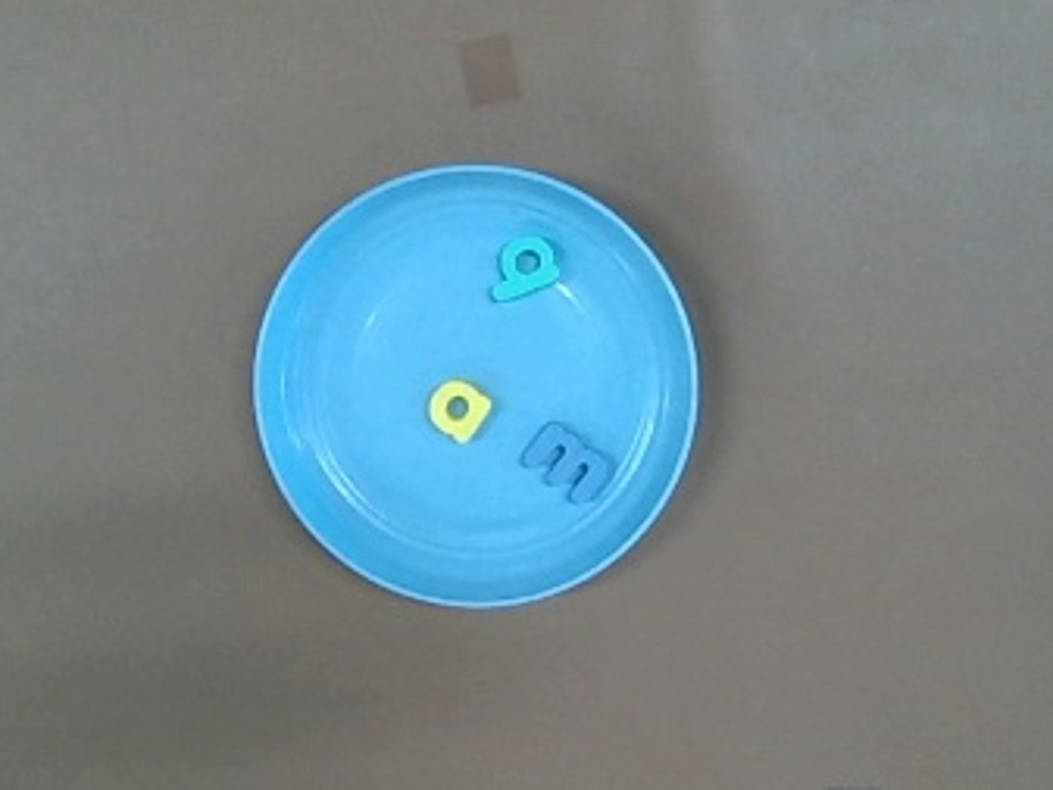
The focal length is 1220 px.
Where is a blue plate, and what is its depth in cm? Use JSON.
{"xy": [473, 354], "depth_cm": 55.4}
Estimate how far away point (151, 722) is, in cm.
57.9
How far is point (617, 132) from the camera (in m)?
0.549
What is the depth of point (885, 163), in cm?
54.8
